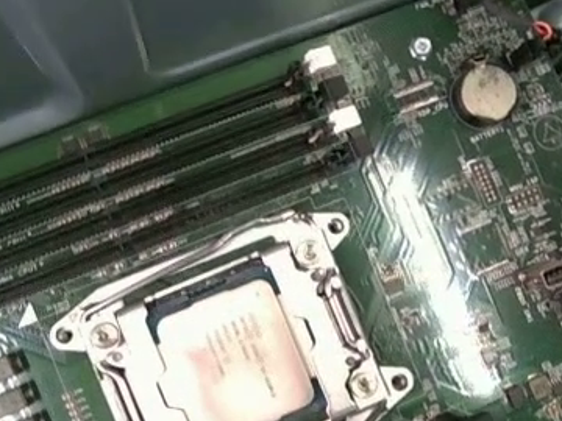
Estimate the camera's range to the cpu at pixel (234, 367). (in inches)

About 7.4 in

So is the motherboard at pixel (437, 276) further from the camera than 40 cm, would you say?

No

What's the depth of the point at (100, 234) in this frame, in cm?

About 19.8 cm

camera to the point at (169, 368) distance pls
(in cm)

About 18.8 cm

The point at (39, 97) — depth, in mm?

About 186 mm

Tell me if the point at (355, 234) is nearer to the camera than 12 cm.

No

